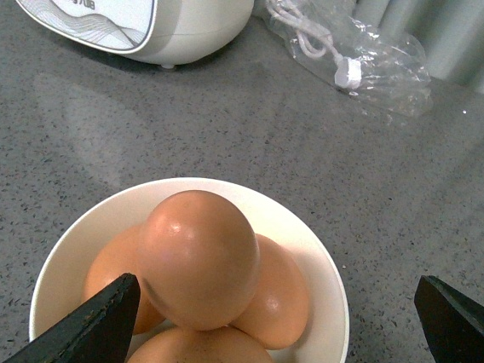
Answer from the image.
The camera's distance to the bowl at <331, 281> comes out to 15 cm.
I need to move sideways to line up with the bowl at <331, 281>, and the move is 3 cm right.
